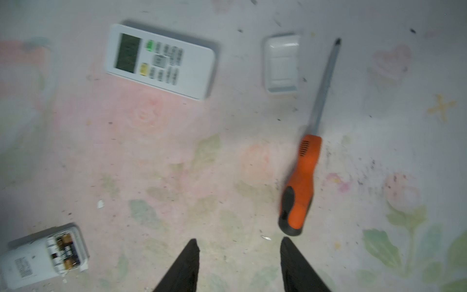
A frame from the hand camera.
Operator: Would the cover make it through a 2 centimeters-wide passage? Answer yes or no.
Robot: No.
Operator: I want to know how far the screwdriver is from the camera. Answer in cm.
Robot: 16.8 centimeters.
